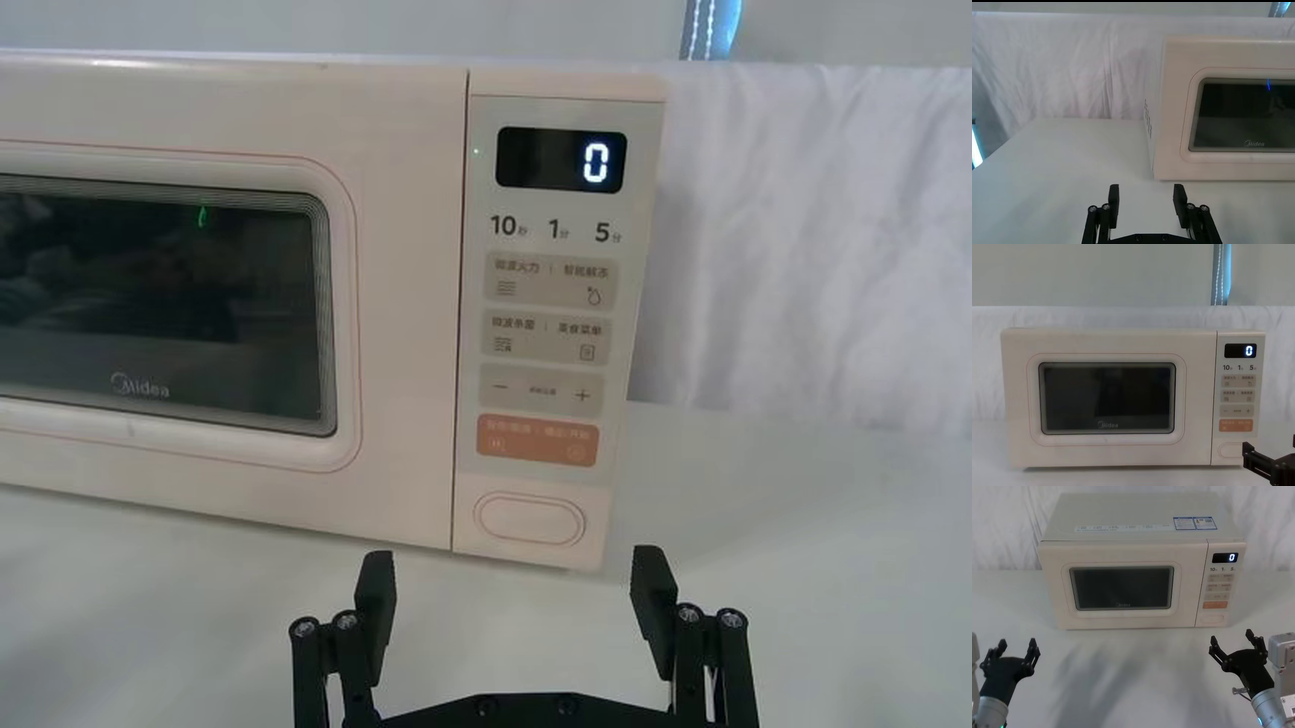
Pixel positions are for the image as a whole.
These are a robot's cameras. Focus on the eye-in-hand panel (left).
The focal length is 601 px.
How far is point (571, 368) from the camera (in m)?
0.271
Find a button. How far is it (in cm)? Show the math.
Location: (528, 519)
Edges: (474, 513), (586, 524)
Span in pixels = sqrt((586 - 474)**2 + (524 - 513)**2) = 113 px
Physical span ~ 5.7 cm
Distance = focal length * physical span / span in pixels = 601 * 5.7 / 113 = 30.3 cm
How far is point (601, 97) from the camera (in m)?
0.232
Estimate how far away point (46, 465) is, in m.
0.354
